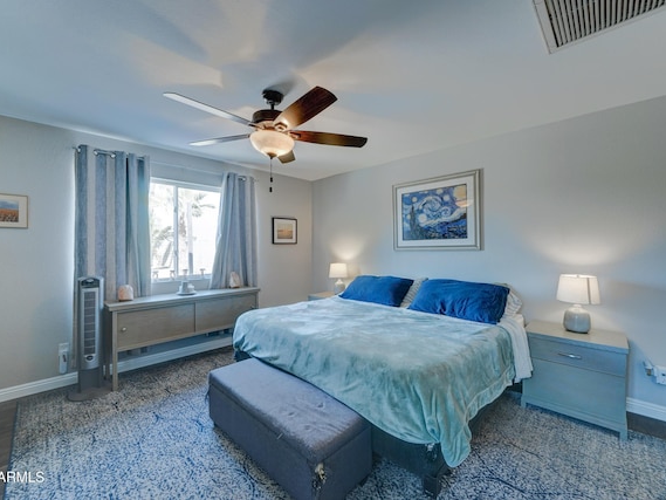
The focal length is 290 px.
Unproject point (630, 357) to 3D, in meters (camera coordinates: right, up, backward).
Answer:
(2.42, -0.88, -2.38)

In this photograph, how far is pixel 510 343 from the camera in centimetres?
234

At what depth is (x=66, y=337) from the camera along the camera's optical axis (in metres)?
2.90

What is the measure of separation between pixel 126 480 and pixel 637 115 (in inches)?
174

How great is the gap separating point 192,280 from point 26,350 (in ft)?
5.15

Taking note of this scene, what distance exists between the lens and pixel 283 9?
4.69ft

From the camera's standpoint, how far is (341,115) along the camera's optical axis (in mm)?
2553

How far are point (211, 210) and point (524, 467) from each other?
4.04 metres

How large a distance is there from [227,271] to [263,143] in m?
2.36

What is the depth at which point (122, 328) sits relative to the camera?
285cm

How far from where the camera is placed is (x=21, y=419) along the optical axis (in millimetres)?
2319

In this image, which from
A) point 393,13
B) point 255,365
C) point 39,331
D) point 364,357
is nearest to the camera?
point 393,13

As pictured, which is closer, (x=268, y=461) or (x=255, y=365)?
(x=268, y=461)

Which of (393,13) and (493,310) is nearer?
(393,13)

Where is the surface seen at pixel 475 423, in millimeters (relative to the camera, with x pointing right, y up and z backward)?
(998, -1211, -2046)

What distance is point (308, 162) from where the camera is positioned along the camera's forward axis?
3.98 m

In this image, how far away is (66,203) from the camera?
9.55ft

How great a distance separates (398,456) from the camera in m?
1.68

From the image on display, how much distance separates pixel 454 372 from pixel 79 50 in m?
2.90

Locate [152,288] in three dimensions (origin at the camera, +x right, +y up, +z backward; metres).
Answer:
(-2.13, -0.46, -3.48)

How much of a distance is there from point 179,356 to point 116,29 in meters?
3.31

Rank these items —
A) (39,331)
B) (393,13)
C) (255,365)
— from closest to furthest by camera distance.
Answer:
(393,13) < (255,365) < (39,331)

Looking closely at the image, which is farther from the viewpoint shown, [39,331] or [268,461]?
[39,331]
